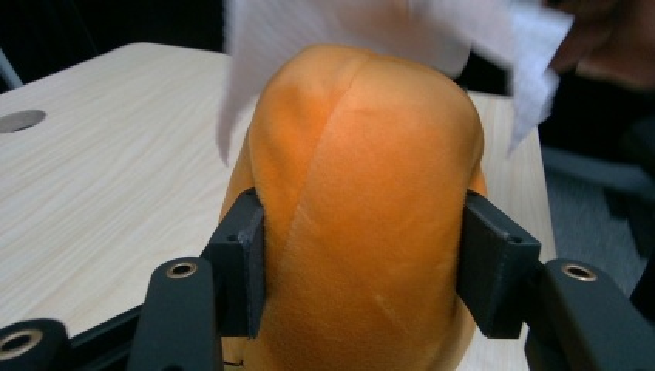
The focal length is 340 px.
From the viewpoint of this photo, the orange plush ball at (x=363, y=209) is 0.075 metres away.
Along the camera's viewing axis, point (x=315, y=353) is 0.078 metres out.
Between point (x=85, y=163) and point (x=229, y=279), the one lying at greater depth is point (x=85, y=163).
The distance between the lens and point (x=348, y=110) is 0.076 metres.
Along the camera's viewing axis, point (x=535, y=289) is 0.065 metres out.
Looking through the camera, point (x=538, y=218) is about 0.249 metres away.
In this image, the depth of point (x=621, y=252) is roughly 1.034 metres.
